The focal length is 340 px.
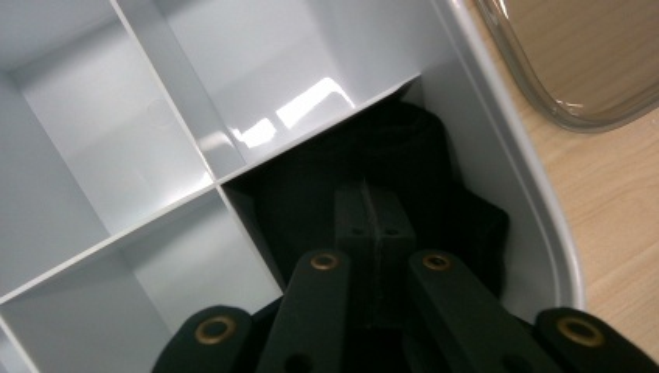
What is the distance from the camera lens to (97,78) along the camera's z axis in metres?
0.13

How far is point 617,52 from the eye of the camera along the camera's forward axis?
0.15m

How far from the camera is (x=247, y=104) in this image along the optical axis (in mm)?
139

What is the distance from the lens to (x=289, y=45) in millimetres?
138

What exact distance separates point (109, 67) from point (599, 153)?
213mm

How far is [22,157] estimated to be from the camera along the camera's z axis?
0.12m

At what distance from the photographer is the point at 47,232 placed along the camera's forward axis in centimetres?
11.0

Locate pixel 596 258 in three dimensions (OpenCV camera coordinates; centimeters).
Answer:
(12.4, 3.4, 15.6)

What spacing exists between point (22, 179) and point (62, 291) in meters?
0.04

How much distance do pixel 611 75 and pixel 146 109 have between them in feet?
0.66

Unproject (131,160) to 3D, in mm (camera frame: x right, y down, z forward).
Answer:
(-81, -11, 136)

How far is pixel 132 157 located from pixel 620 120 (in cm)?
21.4

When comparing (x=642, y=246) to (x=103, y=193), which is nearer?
(x=103, y=193)

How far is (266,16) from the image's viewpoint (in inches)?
5.38

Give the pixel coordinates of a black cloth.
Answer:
(435, 177)

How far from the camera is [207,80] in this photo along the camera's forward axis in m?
0.14
